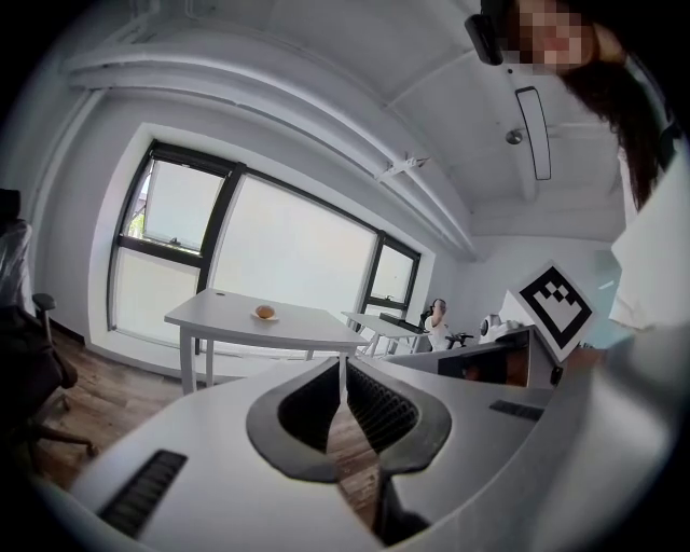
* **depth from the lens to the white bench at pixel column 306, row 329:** 0.77 m
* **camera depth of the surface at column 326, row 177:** 1.24 m
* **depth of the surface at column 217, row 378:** 0.95 m
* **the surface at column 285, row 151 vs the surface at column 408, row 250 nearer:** the surface at column 285, row 151
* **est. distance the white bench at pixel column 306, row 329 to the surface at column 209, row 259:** 1.03 m
